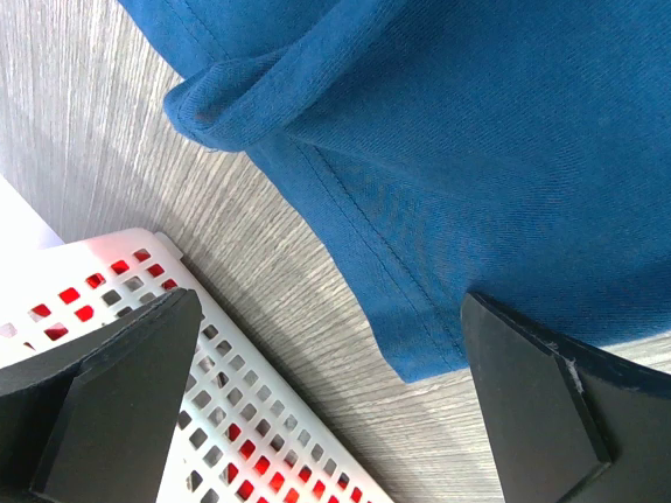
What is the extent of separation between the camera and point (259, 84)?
0.419ft

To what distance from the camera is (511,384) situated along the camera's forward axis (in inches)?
4.26

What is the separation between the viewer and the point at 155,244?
0.243m

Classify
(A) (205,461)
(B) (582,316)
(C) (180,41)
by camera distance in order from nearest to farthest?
(B) (582,316) → (C) (180,41) → (A) (205,461)

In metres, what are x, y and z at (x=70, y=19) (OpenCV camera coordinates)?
(-0.113, -0.099, 0.193)

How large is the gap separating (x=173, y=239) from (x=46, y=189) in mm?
140

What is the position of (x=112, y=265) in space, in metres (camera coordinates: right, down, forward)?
(-0.107, 0.007, 0.221)

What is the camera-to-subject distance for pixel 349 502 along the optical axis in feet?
0.776

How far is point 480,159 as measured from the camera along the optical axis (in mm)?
120

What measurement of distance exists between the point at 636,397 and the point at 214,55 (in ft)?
0.500

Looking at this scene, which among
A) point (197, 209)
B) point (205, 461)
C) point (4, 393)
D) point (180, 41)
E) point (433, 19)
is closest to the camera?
point (4, 393)

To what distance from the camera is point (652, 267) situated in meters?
0.111

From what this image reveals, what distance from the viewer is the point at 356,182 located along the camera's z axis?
151 millimetres

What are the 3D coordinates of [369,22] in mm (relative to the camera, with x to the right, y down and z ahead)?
(8, -55, 109)

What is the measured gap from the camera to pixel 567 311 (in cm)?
13.0

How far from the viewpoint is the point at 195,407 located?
8.23 inches

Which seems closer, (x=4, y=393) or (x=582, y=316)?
(x=4, y=393)

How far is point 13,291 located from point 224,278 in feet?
0.305

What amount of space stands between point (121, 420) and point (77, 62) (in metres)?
0.182

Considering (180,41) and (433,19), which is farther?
(180,41)

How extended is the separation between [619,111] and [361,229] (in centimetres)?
8.5

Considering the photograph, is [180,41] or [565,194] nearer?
[565,194]

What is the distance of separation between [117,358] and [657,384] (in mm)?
98
